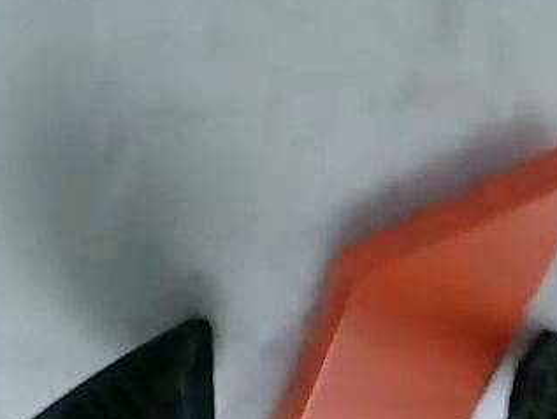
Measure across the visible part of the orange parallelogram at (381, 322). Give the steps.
Actual span ≈ 3.3 cm
Edge pixels: (321, 293), (491, 376)
Span in pixels = sqrt((491 - 321)^2 + (376 - 293)^2) = 189 px
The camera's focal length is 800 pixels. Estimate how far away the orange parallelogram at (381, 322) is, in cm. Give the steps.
Distance from the camera = focal length * actual span / span in pixels = 800 * 3.3 / 189 = 14.0 cm
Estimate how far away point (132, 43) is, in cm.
10.8
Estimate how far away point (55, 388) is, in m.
0.13
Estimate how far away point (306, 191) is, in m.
0.12
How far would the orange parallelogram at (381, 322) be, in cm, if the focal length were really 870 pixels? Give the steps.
Distance from the camera = focal length * actual span / span in pixels = 870 * 3.3 / 189 = 15.2 cm
